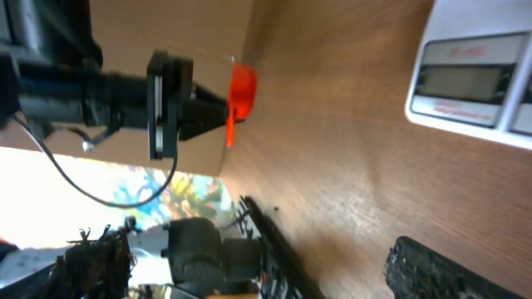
The remaining forward travel before the fingers are even with the scale at column 470, row 92 is 0.107 metres.
In this image, the scale at column 470, row 92 sits on the gripper's right.
Per the wrist feed, pointing the jaws at the scale at column 470, row 92 needs a move up.
